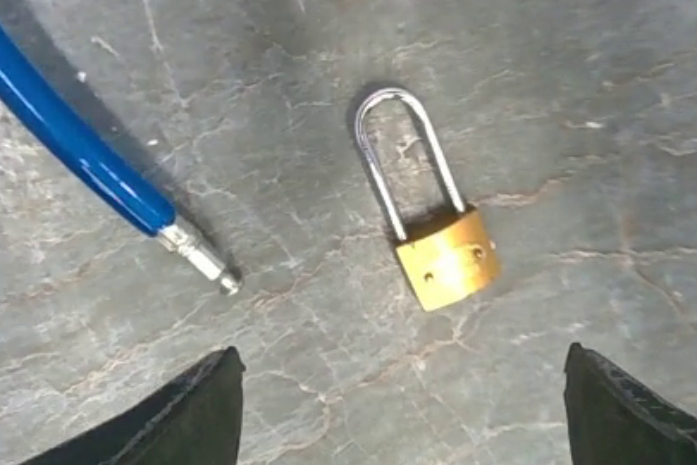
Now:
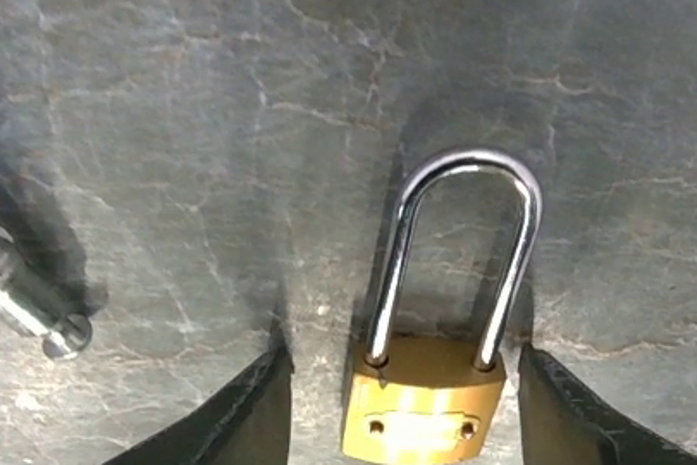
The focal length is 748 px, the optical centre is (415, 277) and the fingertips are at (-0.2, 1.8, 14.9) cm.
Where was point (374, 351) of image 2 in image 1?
[398, 236]
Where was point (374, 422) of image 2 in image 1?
[426, 275]
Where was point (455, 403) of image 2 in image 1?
[458, 237]
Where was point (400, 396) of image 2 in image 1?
[427, 250]
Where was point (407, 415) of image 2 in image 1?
[439, 258]
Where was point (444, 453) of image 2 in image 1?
[474, 278]
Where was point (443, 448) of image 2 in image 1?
[471, 275]
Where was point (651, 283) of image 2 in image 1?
[530, 138]
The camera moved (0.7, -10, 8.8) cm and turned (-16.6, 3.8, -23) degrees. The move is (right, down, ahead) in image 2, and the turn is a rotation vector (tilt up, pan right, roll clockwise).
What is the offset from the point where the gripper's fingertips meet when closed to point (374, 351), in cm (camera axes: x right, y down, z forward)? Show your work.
Match in image 1: (398, 236)
Lens distortion: small
With the camera's turn undone = (398, 236) rotated by (16.6, -3.8, 23) degrees = (410, 0)
Shift in y = 0 - 351 = -351 px
Pixels from centre = 0 - 277 = -277 px
Depth = (focal length · move down - pixels from centre · move ahead) / shift = (748 · (-10) - (-277) · 8.8) / (-351) = (-7480 - (-2437.6)) / (-351) = -5042.4 / (-351) = 14.4 cm
Right of the camera = (x - centre x) · depth / focal length = (374 - 415) · 14.4 / 748 = -0.8 cm
Down from the camera = (y - centre y) · depth / focal length = (351 - 277) · 14.4 / 748 = 1.4 cm
Offset = (right, down, depth) - fingertips = (-0.8, 1.4, 14.4) - (-0.2, 1.8, 14.9) = (-0.6, -0.4, -0.5) cm
Between the fingers? yes
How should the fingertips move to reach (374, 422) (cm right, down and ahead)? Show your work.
Match in image 1: (426, 275)
Lens distortion: small
With the camera's turn undone = (426, 275) rotated by (16.6, -3.8, 23) degrees = (421, 52)
Shift in y = 52 - 422 = -370 px
Pixels from centre = 52 - 277 = -225 px
Depth = (focal length · move down - pixels from centre · move ahead) / shift = (748 · (-10) - (-225) · 8.8) / (-370) = (-7480 - (-1980)) / (-370) = -5500 / (-370) = 14.9 cm
Right of the camera = (x - centre x) · depth / focal length = (374 - 415) · 14.9 / 748 = -0.8 cm
Down from the camera = (y - centre y) · depth / focal length = (422 - 277) · 14.9 / 748 = 2.9 cm
Offset = (right, down, depth) - fingertips = (-0.8, 2.9, 14.9) - (-0.2, 1.8, 14.9) = (-0.6, 1.1, 0.0) cm
Between the fingers? yes
